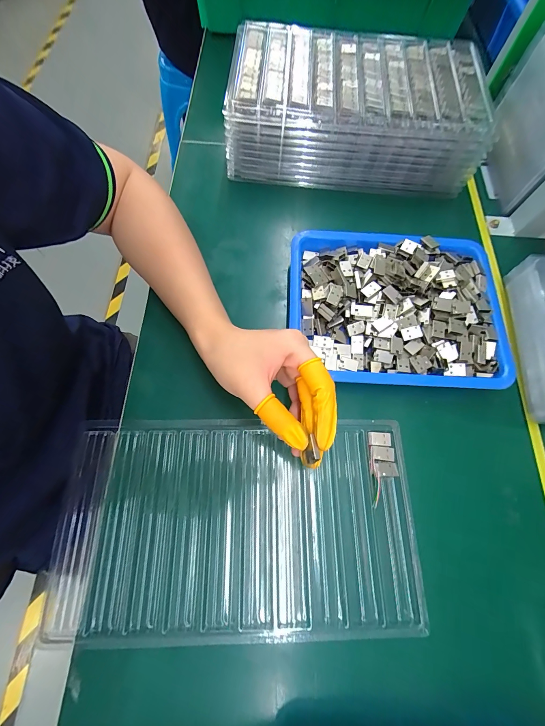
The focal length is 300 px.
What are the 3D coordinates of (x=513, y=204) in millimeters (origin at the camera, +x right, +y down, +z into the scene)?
(296, -195, 367)

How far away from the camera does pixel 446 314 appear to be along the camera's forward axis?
29.3 centimetres

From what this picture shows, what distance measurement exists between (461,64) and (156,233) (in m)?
0.41

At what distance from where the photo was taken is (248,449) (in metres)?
0.28

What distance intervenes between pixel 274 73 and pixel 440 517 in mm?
567

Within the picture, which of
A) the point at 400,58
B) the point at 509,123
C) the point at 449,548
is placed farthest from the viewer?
the point at 509,123

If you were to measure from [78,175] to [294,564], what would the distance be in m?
0.37

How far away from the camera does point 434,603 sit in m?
0.26

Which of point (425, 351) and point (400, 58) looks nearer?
point (425, 351)

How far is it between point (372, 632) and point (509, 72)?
64.9 cm

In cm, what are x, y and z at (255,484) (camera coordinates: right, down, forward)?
(-1.5, 11.0, 27.1)

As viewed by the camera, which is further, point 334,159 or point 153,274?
point 334,159

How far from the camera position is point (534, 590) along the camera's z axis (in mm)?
248

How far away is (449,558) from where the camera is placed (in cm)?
26.6

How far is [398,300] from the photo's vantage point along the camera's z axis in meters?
0.30

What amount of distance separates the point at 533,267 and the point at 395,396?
0.674 feet

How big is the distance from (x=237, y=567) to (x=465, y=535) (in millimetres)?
204

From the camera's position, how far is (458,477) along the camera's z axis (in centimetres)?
28.0

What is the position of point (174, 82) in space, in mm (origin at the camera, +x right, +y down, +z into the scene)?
(-319, -914, 975)

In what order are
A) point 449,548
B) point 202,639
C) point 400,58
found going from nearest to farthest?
point 202,639, point 449,548, point 400,58

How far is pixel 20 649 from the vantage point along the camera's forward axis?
0.79 metres

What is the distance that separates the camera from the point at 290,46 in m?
0.38

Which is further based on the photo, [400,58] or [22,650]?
[22,650]
